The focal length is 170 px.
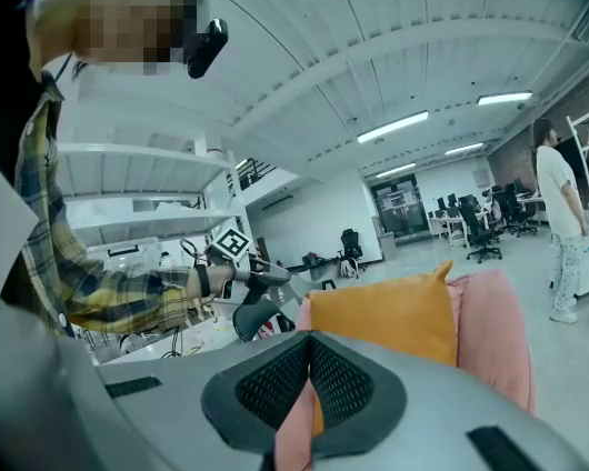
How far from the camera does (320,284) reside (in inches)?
68.95

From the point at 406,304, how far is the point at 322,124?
308.8 cm

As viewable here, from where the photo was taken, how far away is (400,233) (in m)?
4.861

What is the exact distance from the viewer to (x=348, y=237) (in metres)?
4.323

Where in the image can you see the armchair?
(493,331)

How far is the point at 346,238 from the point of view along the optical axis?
435.1cm

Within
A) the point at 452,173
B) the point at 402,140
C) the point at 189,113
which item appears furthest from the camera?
the point at 452,173

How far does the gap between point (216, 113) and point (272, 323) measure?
8.179ft

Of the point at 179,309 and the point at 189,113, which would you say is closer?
the point at 179,309

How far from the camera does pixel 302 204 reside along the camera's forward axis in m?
5.145

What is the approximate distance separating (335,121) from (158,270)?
3.167 m

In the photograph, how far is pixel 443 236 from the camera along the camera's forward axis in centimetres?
428.0

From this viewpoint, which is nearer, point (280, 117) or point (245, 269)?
point (245, 269)

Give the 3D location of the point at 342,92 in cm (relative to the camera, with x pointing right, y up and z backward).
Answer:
(61.5, 198.1, -188.7)

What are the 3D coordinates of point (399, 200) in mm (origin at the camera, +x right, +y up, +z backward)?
(3384, 1190, -4825)

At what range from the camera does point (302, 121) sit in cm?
241.9

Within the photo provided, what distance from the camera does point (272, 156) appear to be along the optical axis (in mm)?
2955

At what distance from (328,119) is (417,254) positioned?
3.719 m

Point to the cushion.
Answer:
(390, 312)
